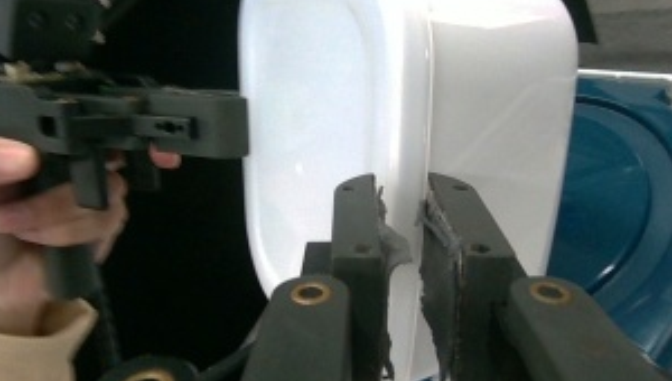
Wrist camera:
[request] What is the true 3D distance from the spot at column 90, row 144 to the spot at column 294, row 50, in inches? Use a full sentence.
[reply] The straight-line distance between the spot at column 90, row 144 and the spot at column 294, row 50 is 3.6 in.
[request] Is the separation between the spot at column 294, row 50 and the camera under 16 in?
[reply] yes
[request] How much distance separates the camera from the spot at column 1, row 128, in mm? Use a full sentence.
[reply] From where the picture was taken, the spot at column 1, row 128 is about 203 mm away.
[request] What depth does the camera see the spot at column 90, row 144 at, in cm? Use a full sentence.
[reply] The camera is separated from the spot at column 90, row 144 by 19.5 cm.
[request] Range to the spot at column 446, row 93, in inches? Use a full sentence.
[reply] The depth of the spot at column 446, row 93 is 4.4 in.
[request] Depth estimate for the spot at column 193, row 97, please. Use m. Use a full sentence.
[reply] The estimated depth of the spot at column 193, row 97 from the camera is 0.191 m.
